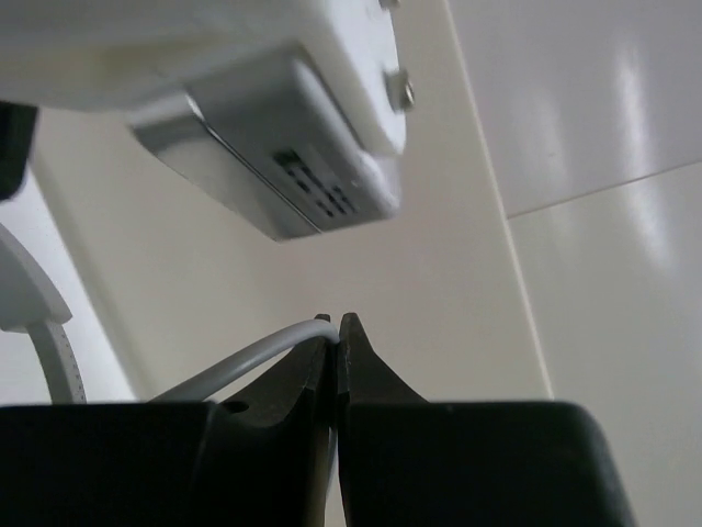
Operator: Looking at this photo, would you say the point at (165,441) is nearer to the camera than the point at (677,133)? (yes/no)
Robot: yes
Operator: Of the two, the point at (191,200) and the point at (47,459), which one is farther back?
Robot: the point at (191,200)
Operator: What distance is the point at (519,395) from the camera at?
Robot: 573 mm
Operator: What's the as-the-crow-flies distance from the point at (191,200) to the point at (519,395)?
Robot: 494 mm
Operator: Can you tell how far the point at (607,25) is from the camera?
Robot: 455 mm
